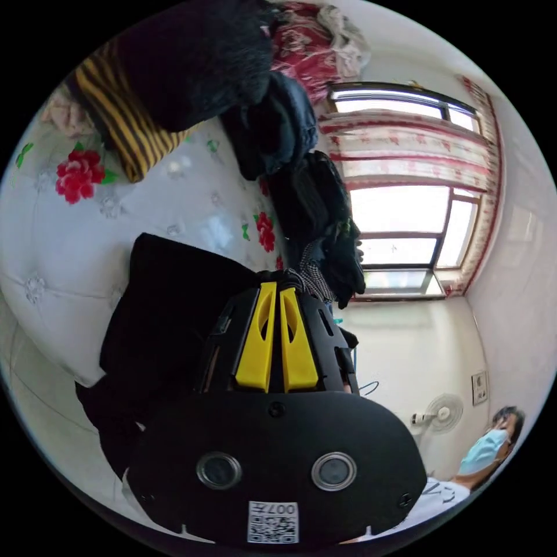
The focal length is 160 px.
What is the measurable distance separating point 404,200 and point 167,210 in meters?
2.688

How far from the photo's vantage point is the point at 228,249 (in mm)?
434

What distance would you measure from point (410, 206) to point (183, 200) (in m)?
2.742

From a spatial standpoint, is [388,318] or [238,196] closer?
[238,196]

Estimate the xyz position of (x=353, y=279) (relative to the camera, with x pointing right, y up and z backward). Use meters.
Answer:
(0.360, 0.014, -0.759)

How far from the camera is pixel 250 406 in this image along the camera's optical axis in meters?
0.047

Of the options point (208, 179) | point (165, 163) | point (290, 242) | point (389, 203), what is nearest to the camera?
point (165, 163)

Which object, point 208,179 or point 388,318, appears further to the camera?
point 388,318

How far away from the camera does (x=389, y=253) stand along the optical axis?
2.456 metres

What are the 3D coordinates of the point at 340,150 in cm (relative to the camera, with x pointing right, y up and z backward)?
(68.3, 150.0, -141.7)

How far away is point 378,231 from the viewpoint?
2283 millimetres

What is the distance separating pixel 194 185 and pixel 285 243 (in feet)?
1.953

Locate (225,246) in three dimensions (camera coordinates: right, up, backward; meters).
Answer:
(-0.149, 0.098, -0.427)

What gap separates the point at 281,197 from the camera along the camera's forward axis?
0.675 m

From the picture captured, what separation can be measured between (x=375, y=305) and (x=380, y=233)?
123.5 cm

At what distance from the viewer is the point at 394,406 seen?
4.754 feet

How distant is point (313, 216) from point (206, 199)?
0.479 metres

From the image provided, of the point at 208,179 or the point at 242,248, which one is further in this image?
the point at 242,248

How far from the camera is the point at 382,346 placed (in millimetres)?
2113

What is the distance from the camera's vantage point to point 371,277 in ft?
9.090

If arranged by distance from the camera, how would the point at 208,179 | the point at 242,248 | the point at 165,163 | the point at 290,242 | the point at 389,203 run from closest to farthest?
the point at 165,163, the point at 208,179, the point at 242,248, the point at 290,242, the point at 389,203

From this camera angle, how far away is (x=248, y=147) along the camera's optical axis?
1.454 ft

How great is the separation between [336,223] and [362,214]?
1.895m
